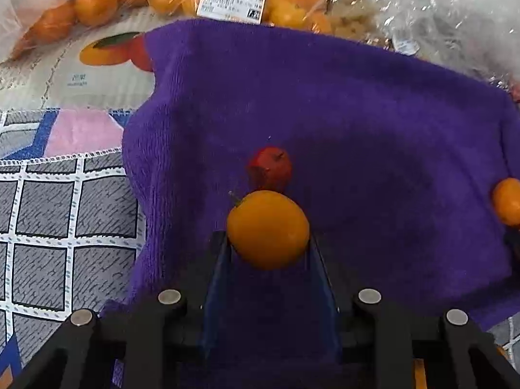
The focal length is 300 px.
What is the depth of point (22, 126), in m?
0.147
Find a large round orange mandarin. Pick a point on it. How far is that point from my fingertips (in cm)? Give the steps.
Where the fingertips would meet: at (267, 243), depth ≈ 13.1 cm
Large round orange mandarin: at (268, 230), depth ≈ 10.4 cm
Forward = object depth - fingertip depth = 10.4 - 13.1 = -2.7 cm
Right of the fingertips ≈ 0.0 cm
Down from the fingertips ≈ -1.2 cm
Distance = √(forward² + right² + down²) = √((-2.7)² + 0.0² + (-1.2)²) = 3.0 cm
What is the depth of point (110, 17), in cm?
21.2
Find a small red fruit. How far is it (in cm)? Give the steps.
Pixel: (271, 164)
Edges: (247, 166), (291, 170)
Size in the image = √((291 - 247)² + (170 - 166)²) = 44 px
Physical size ≈ 2.3 cm
Depth = focal length · physical size / size in the image = 300 · 2.3 / 44 = 15.7 cm
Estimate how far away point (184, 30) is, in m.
0.168
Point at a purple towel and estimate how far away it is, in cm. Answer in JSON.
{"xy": [400, 147], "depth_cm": 20.2}
